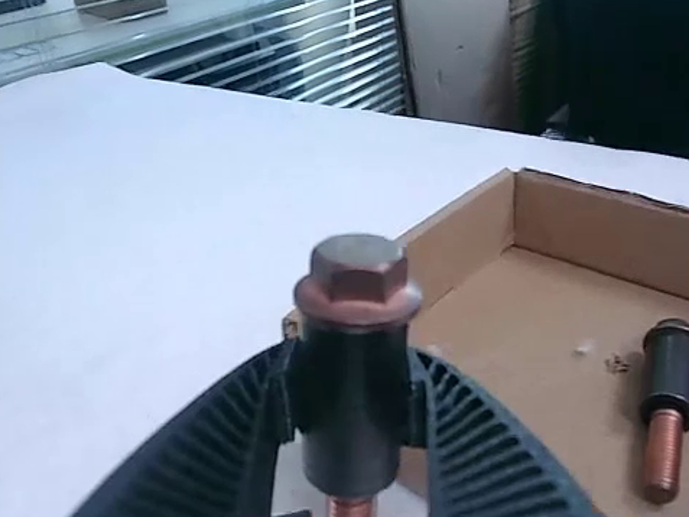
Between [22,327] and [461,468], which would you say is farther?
[22,327]

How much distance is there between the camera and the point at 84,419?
251 mm

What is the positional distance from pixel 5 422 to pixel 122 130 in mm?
305

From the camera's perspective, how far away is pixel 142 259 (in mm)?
347

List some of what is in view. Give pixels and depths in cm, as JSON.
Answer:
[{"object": "box", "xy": [592, 237], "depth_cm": 29.1}]

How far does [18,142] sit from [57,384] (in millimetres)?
299

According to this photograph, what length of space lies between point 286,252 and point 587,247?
0.491 feet

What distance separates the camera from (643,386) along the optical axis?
0.742ft

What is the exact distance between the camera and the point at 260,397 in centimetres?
10.6

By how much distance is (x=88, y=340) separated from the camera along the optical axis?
29.2cm

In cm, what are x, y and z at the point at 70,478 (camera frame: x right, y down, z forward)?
(-9.4, 7.5, 22.8)

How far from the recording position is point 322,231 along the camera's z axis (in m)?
0.358

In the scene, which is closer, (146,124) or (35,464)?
(35,464)

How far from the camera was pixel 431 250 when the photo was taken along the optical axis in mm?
273

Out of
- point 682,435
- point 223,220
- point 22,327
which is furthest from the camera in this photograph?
point 223,220

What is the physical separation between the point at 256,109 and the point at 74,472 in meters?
0.362

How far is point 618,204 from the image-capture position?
0.278 metres

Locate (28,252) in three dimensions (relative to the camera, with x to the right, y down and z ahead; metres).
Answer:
(-0.171, -0.003, 0.361)
